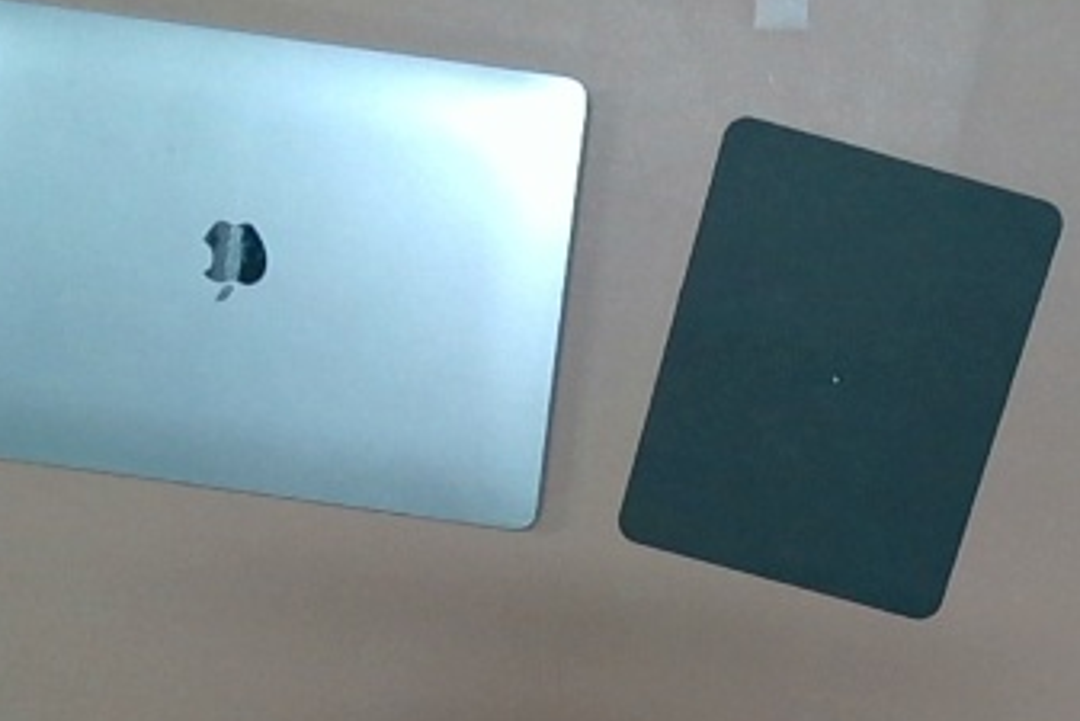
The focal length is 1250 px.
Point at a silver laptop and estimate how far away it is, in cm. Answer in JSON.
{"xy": [225, 257], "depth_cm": 57.8}
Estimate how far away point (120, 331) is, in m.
0.59
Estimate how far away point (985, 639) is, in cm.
61.1
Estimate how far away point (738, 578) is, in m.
0.61
